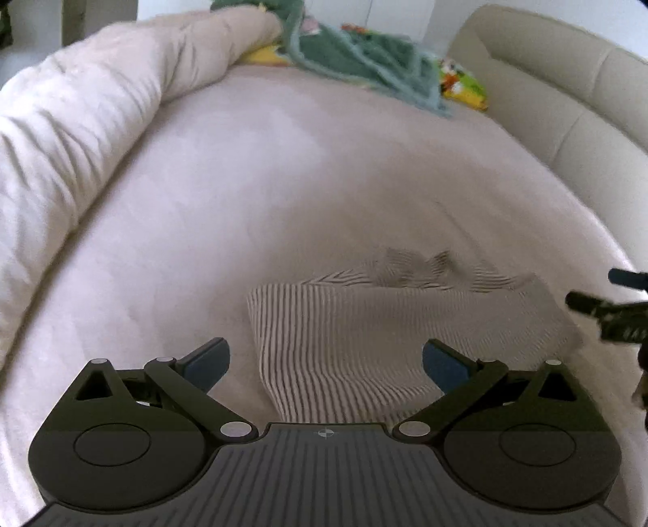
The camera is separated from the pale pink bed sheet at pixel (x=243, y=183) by 32.5 centimetres.
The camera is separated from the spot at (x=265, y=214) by 29.7 centimetres.
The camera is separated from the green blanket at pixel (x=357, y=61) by 69.6 centimetres.
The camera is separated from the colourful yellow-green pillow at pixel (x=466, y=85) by 86.9 centimetres.
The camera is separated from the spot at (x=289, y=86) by 60.1 centimetres.
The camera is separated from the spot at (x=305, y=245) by 28.0 centimetres.
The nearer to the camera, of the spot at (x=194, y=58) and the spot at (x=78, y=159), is the spot at (x=78, y=159).
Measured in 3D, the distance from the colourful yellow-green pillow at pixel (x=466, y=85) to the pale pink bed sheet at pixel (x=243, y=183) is 98.4 centimetres.
